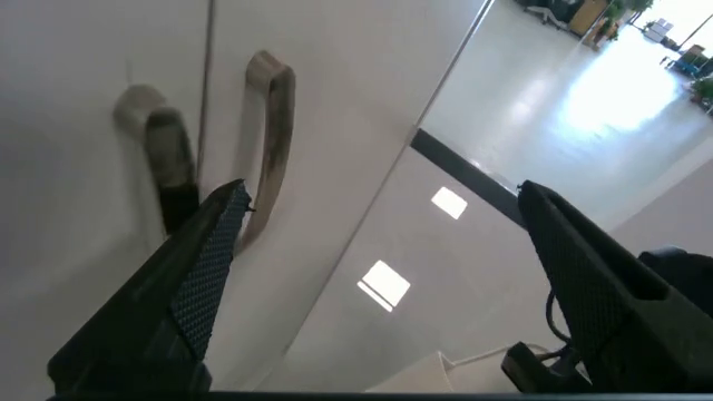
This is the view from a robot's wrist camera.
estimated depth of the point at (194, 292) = 8.8 centimeters.
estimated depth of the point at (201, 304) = 9.2 centimeters.
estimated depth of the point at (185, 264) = 8.7 centimeters.
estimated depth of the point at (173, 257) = 8.9 centimeters.
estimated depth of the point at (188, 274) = 8.4 centimeters.
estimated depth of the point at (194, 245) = 9.3 centimeters.
